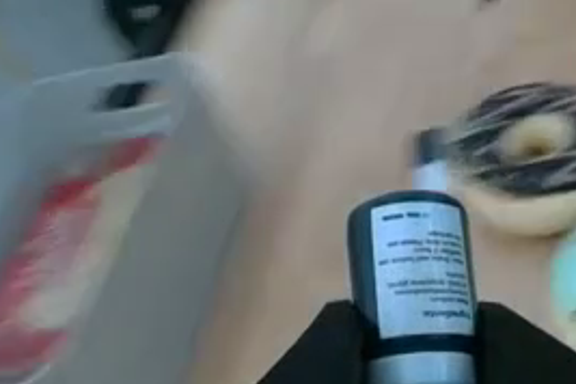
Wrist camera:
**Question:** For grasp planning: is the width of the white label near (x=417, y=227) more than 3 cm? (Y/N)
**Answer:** N.

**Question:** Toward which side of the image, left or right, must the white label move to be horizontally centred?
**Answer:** left

